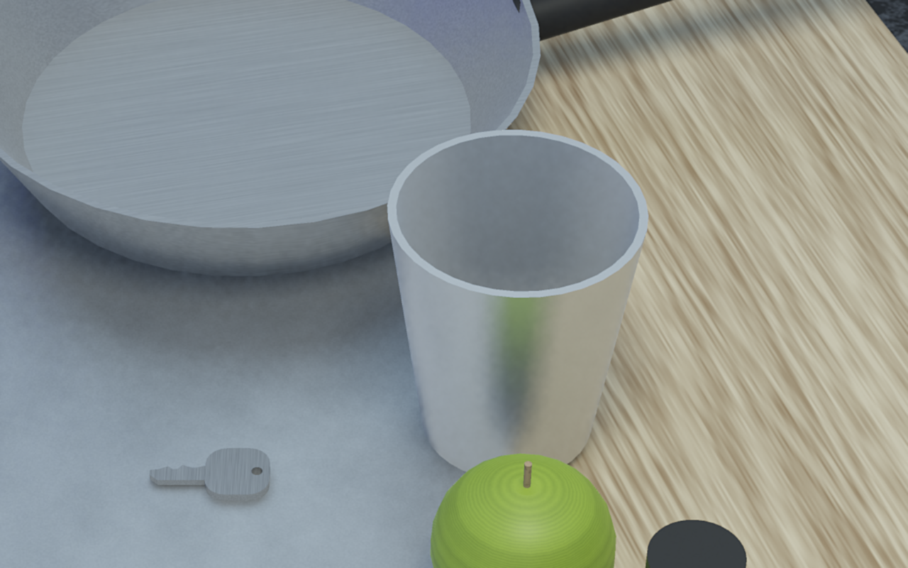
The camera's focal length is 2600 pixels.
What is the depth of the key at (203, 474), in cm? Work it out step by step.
True size ≈ 4.3 cm
Endpoints: (150, 474), (269, 474)
Apparent size = 269 − 150 = 119 px
Distance = focal length × true size / apparent size = 2600 × 4.3 / 119 = 93.9 cm
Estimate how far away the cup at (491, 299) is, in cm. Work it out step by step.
True size ≈ 7.8 cm
Endpoints: (403, 306), (630, 290)
Apparent size = √((630 − 403)² + (306 − 290)²) = 228 px
Distance = focal length × true size / apparent size = 2600 × 7.8 / 228 = 88.9 cm
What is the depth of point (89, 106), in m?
1.083
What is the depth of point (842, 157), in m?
1.082
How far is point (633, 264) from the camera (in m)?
0.881
